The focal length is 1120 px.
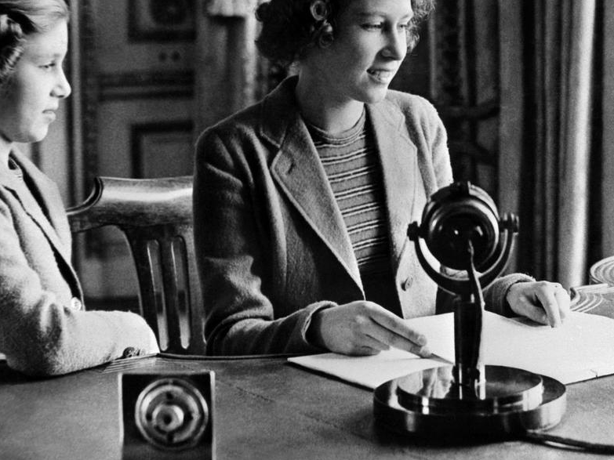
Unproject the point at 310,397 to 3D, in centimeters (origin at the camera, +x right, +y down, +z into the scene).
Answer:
(0, 21, 140)

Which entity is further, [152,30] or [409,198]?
[152,30]

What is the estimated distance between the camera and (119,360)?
5.22ft

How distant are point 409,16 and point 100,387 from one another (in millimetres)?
946

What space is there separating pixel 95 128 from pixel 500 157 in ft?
6.80

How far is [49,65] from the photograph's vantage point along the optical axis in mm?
1796

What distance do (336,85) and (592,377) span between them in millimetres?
838

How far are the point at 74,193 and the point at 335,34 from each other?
3001 millimetres

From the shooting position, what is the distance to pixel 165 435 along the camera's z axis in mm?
1086

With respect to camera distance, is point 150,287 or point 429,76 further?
point 429,76

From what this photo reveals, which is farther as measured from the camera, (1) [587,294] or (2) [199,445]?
(1) [587,294]

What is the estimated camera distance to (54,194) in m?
1.86

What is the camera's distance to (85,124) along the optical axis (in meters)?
4.82

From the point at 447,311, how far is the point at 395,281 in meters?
0.17

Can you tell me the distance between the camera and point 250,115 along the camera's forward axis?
2.09 m

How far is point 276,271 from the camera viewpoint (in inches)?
77.9

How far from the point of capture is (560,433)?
123 cm

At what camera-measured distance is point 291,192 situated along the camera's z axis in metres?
2.01

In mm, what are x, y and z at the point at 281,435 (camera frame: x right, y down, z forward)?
(-29, 228, 1245)

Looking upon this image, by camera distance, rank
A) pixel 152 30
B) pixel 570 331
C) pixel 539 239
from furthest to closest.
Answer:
1. pixel 152 30
2. pixel 539 239
3. pixel 570 331

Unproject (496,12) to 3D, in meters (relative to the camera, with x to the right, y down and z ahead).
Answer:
(0.59, -0.68, 3.46)

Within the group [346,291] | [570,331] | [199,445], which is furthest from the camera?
[346,291]

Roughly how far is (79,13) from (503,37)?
6.99 feet
